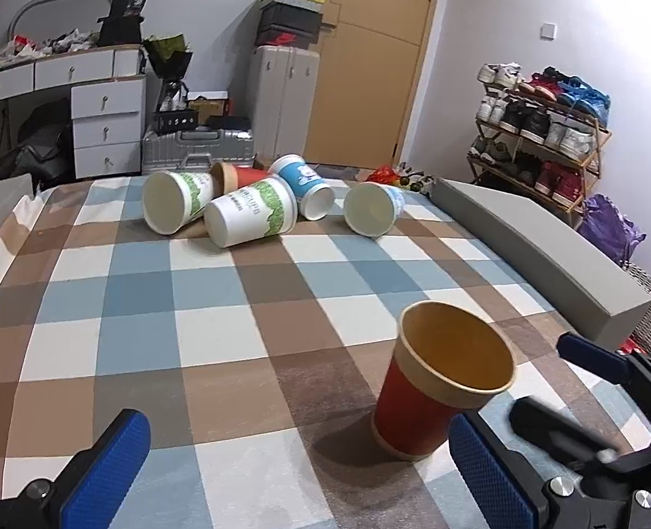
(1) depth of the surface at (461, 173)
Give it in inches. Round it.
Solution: 82
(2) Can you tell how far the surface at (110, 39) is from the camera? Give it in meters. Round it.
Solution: 1.13
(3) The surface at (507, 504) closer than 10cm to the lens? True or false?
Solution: True
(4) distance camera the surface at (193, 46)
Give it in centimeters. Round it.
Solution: 163
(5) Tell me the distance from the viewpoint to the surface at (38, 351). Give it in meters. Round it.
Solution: 0.19
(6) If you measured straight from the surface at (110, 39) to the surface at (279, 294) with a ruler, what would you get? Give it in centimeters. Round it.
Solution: 163
